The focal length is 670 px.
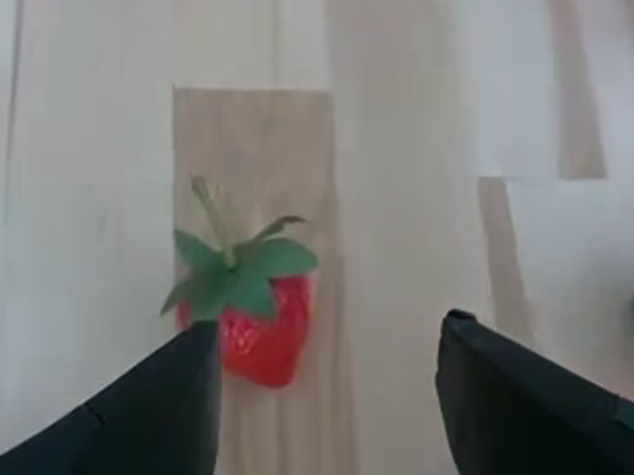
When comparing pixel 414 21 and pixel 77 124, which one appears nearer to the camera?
pixel 77 124

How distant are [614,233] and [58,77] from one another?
17.1 centimetres

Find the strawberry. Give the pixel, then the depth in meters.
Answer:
(256, 307), 0.146 meters

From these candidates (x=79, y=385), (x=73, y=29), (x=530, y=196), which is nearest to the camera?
(x=79, y=385)

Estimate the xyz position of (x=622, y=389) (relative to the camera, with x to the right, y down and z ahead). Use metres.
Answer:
(0.087, 0.044, 0.199)

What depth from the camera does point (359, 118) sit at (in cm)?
19.9

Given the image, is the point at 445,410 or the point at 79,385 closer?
the point at 445,410

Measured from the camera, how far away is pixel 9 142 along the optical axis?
0.565 ft

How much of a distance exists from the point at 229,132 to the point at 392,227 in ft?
0.176

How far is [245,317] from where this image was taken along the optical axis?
14.7 centimetres

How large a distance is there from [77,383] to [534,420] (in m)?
0.122

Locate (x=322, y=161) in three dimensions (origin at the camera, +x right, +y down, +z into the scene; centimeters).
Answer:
(0.1, -2.2, 19.3)

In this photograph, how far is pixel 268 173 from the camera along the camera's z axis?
0.188 m

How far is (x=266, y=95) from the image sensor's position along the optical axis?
7.62 inches

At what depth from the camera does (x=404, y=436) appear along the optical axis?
0.592 ft

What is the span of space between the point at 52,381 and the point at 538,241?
0.467 feet

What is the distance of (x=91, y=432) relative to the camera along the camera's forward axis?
6.6 centimetres

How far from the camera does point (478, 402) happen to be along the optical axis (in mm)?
90
